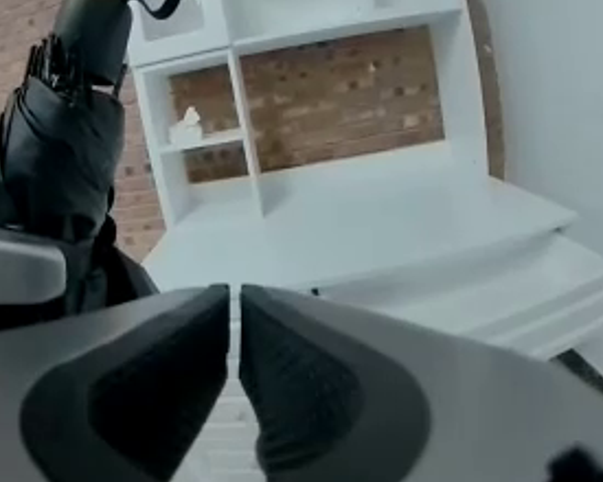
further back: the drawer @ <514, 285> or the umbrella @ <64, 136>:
drawer
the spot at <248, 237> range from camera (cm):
88.3
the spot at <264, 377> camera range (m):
0.107
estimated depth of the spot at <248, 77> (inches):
42.9
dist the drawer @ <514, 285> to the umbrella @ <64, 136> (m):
0.851
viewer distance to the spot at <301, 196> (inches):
43.7
